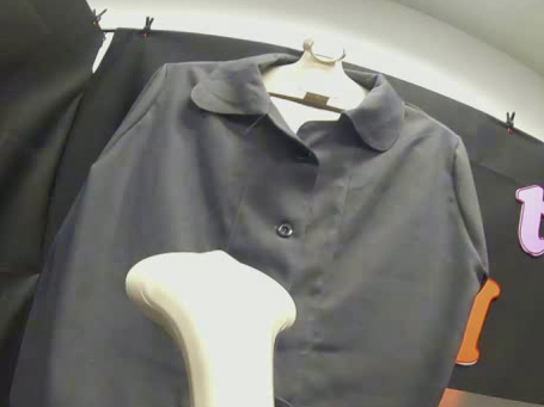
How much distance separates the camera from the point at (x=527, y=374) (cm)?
105.1 centimeters

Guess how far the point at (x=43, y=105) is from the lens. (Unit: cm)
102.3 centimeters

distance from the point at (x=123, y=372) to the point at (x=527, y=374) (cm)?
137.7 centimeters

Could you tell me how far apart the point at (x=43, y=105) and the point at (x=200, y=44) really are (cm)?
66.2 centimeters

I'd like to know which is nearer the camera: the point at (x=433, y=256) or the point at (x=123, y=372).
The point at (x=123, y=372)

